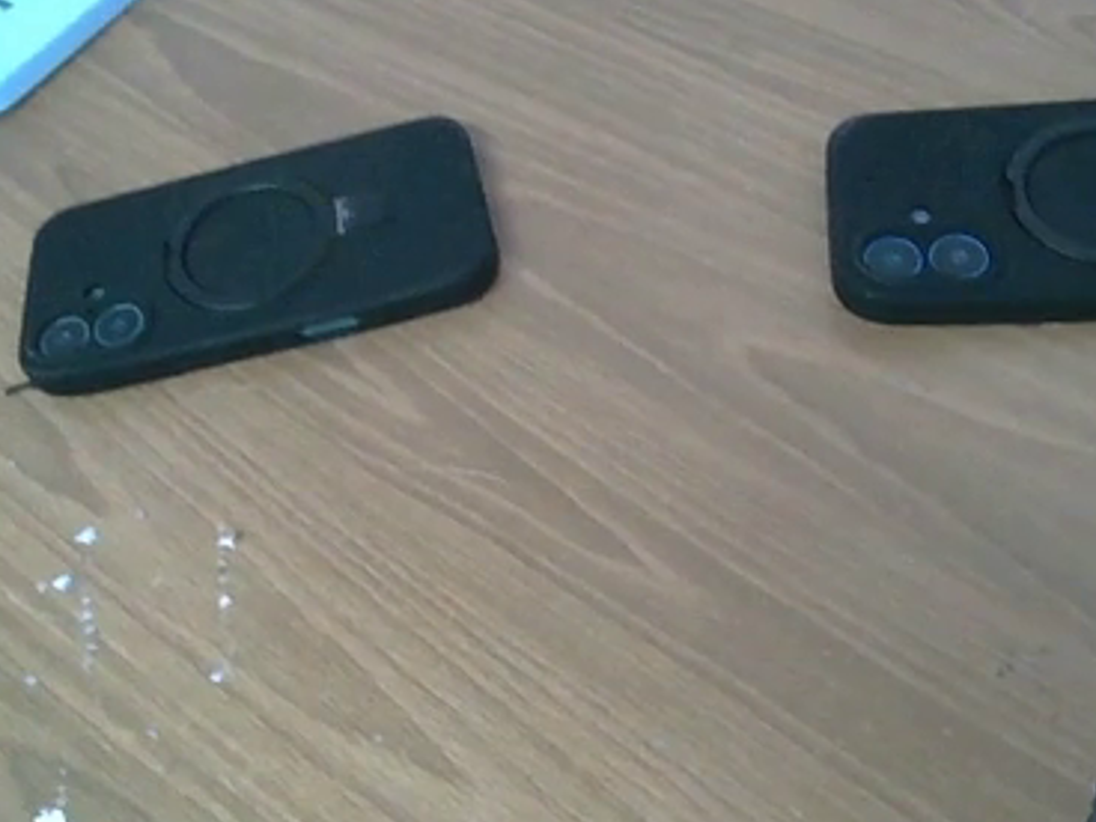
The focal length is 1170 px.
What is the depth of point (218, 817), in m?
0.29
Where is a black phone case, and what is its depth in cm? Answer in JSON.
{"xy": [358, 233], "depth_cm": 36.4}
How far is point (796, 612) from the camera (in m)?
0.29
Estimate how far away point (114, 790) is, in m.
0.29
